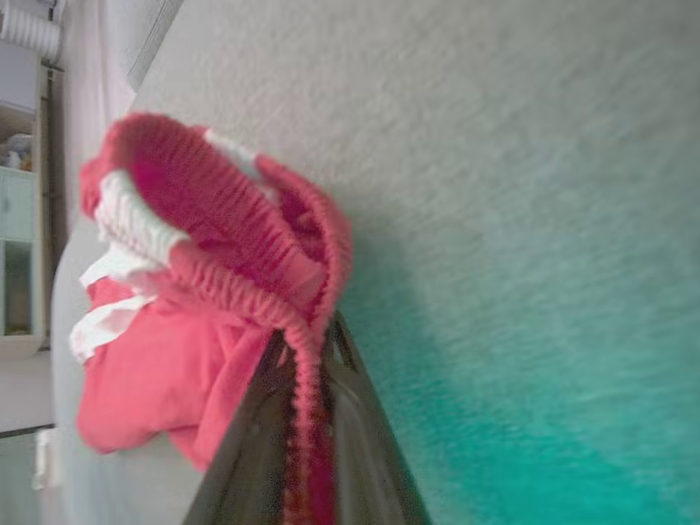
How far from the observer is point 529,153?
95 mm

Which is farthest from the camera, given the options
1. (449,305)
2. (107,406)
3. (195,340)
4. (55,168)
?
(55,168)

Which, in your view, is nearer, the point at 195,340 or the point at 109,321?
the point at 195,340

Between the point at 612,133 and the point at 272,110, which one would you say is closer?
the point at 612,133

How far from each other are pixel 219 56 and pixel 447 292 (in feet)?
0.578

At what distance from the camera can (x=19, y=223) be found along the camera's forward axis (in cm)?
175.7

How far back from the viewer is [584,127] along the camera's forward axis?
8.9 cm

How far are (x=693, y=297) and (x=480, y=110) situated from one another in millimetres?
63

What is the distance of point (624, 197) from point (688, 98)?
0.021 meters

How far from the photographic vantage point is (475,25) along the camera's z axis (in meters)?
0.106

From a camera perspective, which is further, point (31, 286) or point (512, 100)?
point (31, 286)

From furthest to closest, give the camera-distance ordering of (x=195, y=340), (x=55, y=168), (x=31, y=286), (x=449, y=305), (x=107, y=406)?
(x=55, y=168) → (x=31, y=286) → (x=107, y=406) → (x=195, y=340) → (x=449, y=305)

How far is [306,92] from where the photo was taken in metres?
0.144

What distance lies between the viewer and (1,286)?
5.342 feet

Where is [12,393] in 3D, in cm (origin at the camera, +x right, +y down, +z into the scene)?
(-182.8, 70.3, 166.0)

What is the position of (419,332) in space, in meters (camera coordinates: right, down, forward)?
(0.021, 0.021, 0.109)

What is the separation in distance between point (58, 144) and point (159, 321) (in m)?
2.993

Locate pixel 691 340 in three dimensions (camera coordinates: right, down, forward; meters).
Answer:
(0.067, 0.016, 0.075)

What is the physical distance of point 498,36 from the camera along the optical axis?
10.2 cm

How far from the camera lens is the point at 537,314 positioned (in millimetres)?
92

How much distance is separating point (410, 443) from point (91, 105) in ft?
7.748

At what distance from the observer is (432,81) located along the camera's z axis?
112mm

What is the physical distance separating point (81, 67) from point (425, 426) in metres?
2.784
